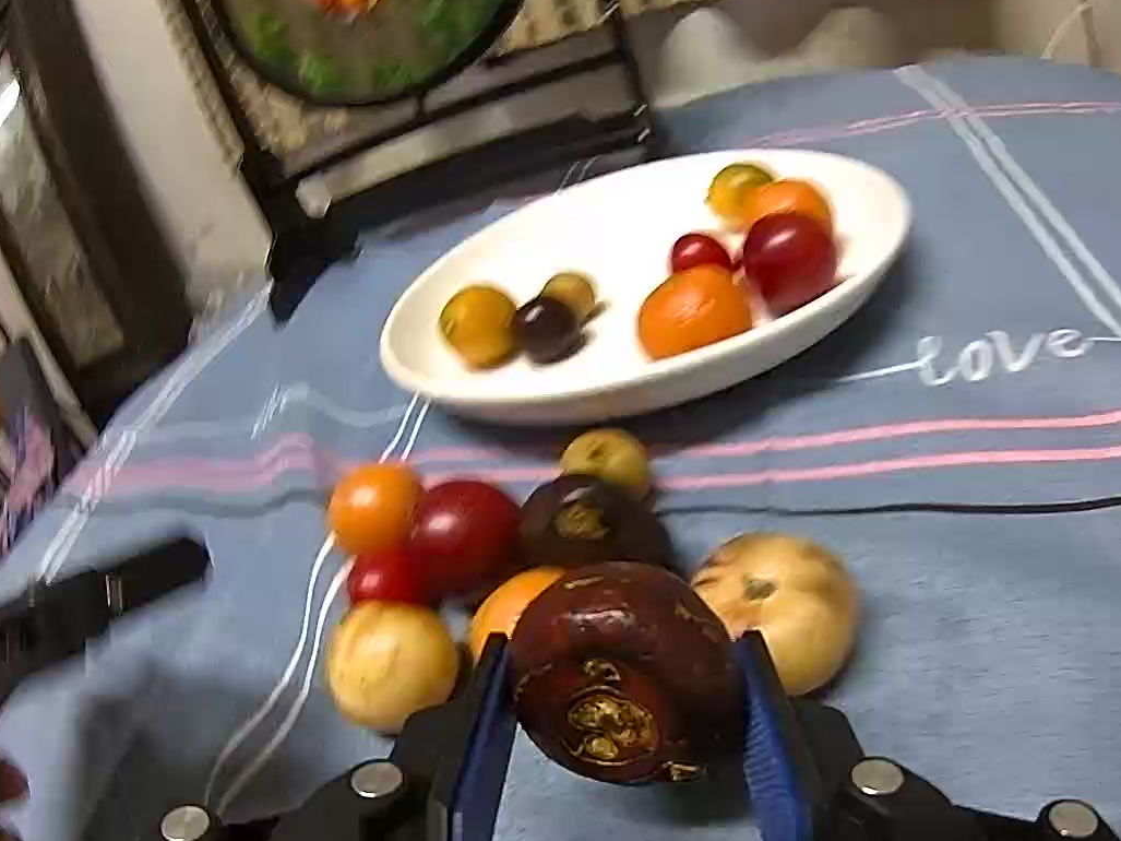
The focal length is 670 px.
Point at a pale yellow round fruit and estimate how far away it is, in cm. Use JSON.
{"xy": [392, 663], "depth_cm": 16.1}
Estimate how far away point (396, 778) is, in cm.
7.6
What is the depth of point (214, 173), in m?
1.197
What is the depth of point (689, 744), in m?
0.106
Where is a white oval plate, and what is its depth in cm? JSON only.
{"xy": [639, 397], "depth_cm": 21.8}
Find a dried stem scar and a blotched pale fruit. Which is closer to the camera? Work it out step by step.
Dried stem scar: at (610, 726), depth ≈ 10.6 cm
Blotched pale fruit: at (779, 604), depth ≈ 14.1 cm
Depths: 10.6 < 14.1
Answer: dried stem scar
